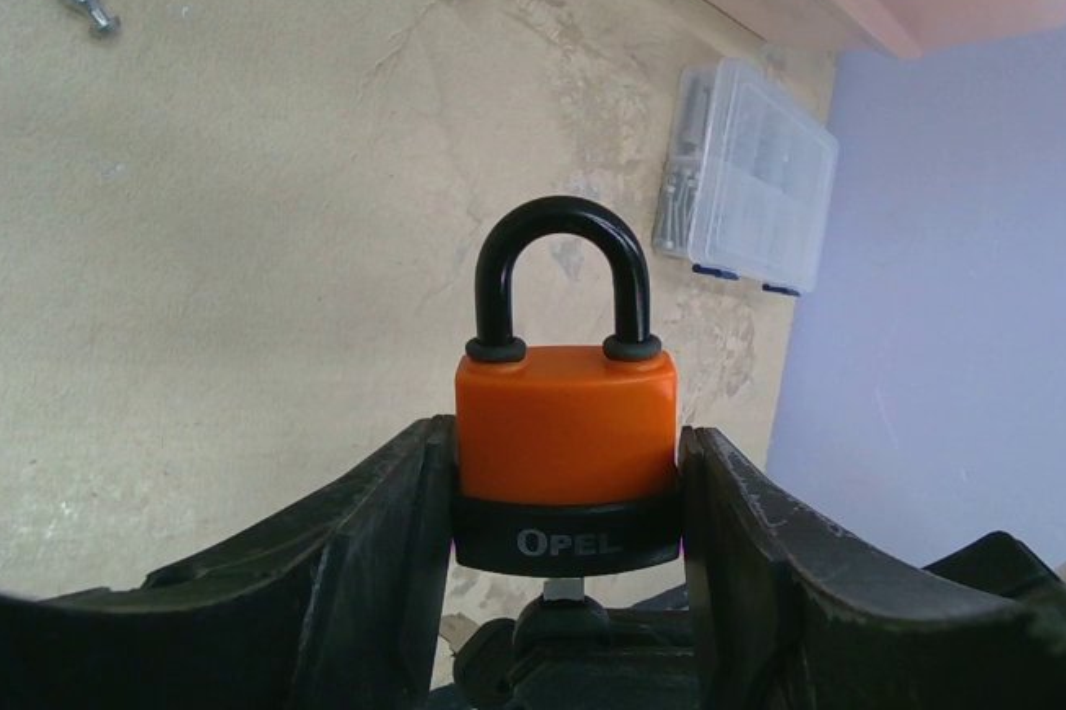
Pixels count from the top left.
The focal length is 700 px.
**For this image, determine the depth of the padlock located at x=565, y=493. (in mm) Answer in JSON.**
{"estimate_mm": 127}

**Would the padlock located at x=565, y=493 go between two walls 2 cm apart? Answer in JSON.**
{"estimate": false}

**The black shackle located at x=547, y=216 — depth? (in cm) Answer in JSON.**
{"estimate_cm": 12}

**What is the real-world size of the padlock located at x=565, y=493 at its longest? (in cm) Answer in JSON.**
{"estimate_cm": 7}

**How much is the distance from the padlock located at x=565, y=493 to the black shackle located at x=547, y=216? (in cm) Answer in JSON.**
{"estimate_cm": 5}

